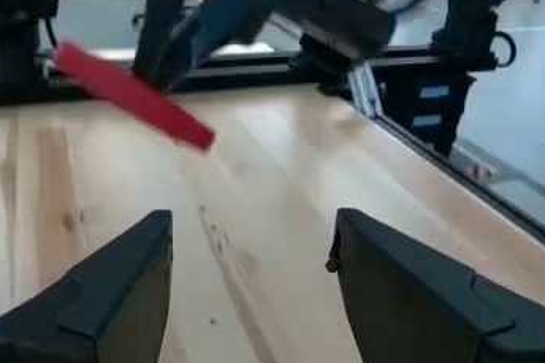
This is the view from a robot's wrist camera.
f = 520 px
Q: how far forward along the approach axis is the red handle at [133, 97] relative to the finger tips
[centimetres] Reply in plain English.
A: In the pointing direction, the distance still to close between the jaws and the red handle at [133, 97] is 11.1 centimetres.
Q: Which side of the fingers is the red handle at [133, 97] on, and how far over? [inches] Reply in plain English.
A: Compared with the fingertips, the red handle at [133, 97] sits off to the side by 1.7 inches to the left.
